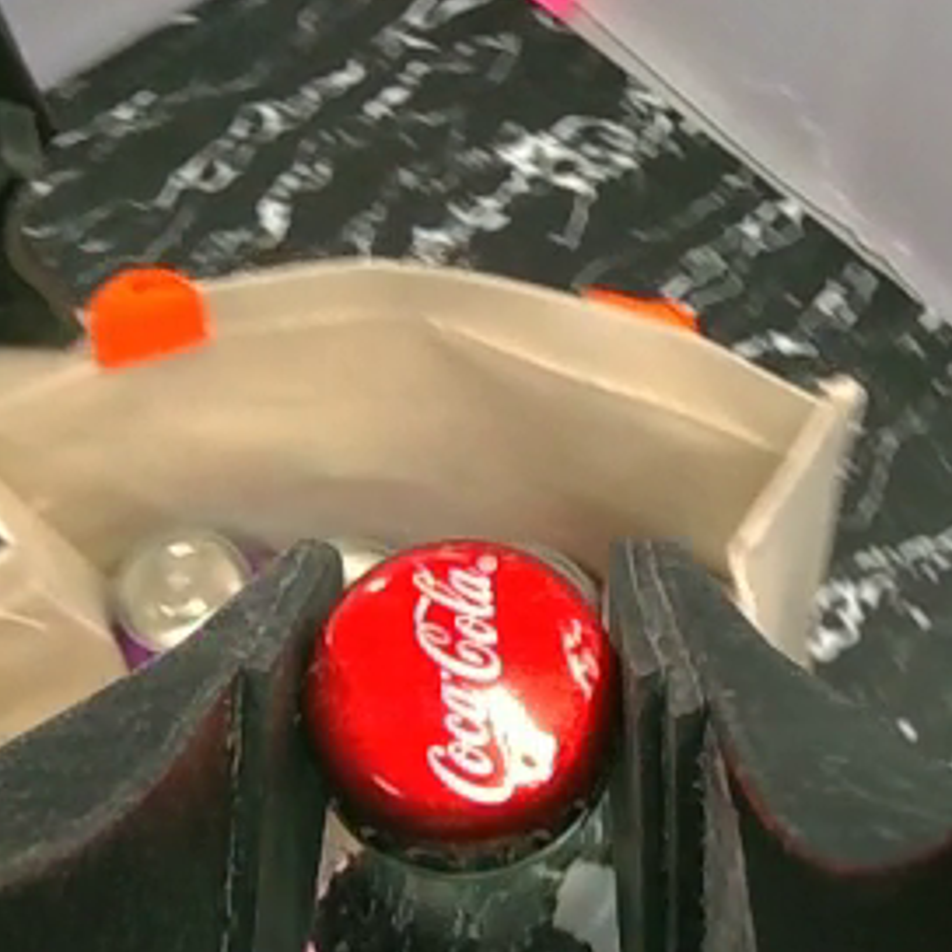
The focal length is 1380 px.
**Question:** is the red cap over 0.055 m wide
Reply YES or NO.
**Answer:** NO

**Question:** So which is further, the beige bag or the red cap? Reply in plain English.
**Answer:** That would be the beige bag.

